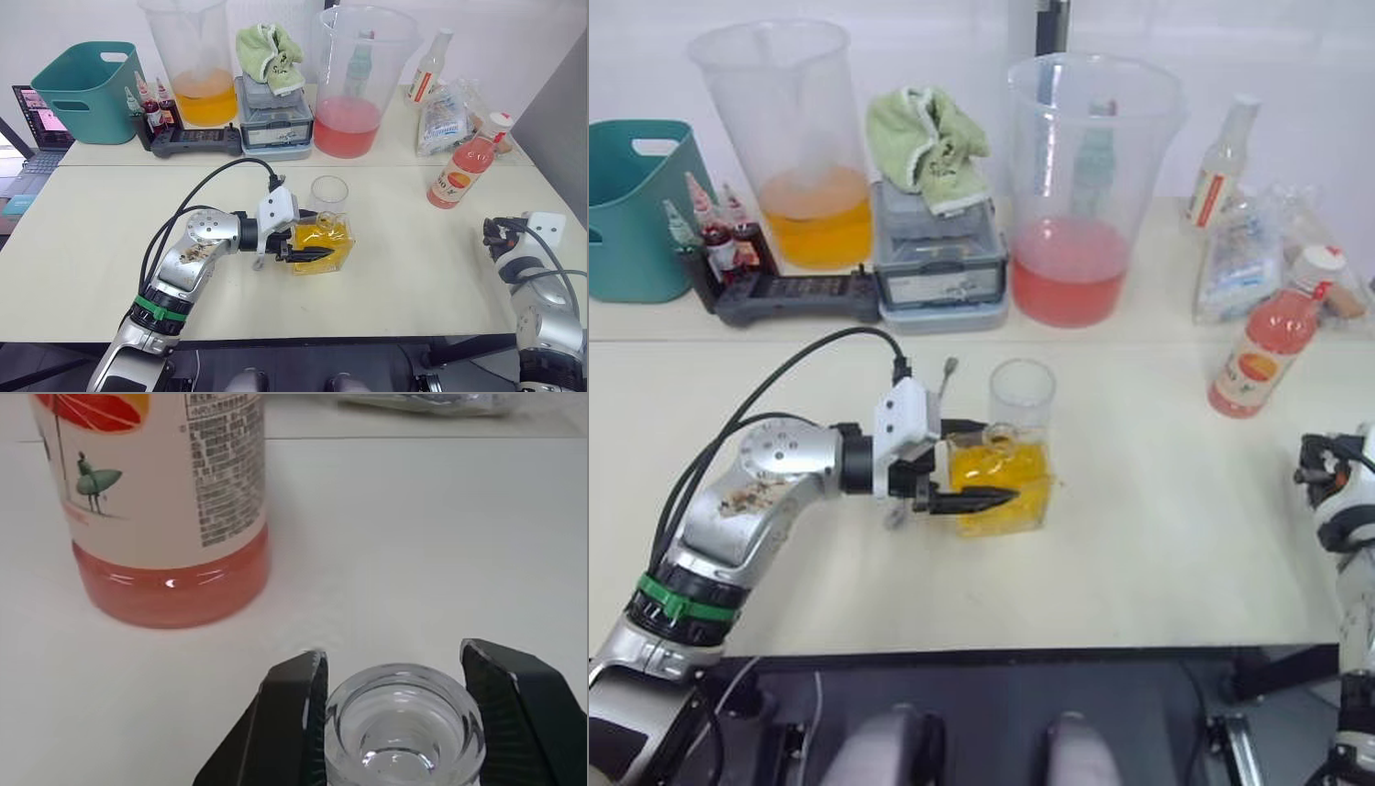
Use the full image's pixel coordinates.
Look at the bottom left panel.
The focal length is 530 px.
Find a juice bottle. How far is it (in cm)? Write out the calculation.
Position in the image: (164, 458)
Opposite edges: (53, 469), (264, 464)
Size in pixels = √((264 − 53)² + (469 − 464)²) = 211 px
Physical size ≈ 5.6 cm
Distance from the camera = focal length × physical size ÷ size in pixels = 530 × 5.6 ÷ 211 = 14.1 cm
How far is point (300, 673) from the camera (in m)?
0.085
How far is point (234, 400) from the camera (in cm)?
13.2
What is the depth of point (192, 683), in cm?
14.7
